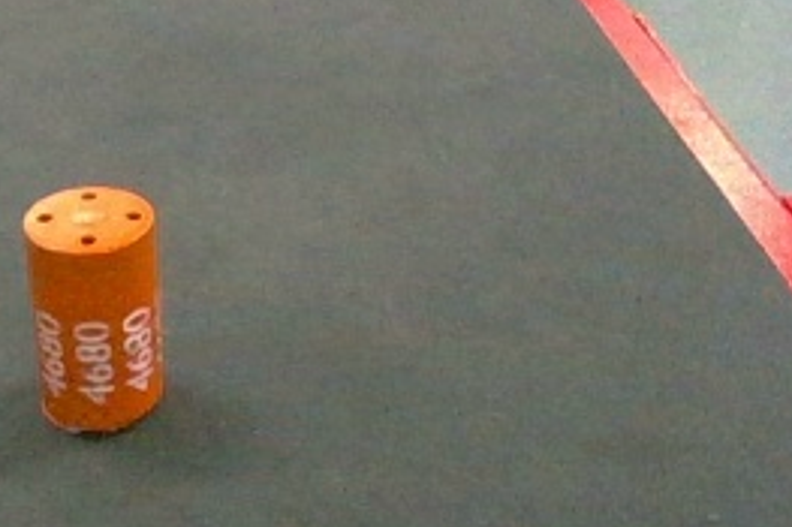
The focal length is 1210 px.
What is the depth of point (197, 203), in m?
0.58
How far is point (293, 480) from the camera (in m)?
0.41
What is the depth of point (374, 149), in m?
0.64
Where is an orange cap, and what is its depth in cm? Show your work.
Position in the image: (88, 233)
Edge pixels: (88, 187), (101, 430)
Size in the image = √((101 - 88)² + (430 - 187)²) = 243 px
Physical size ≈ 8.5 cm
Distance = focal length × physical size / size in the image = 1210 × 8.5 / 243 = 42.3 cm
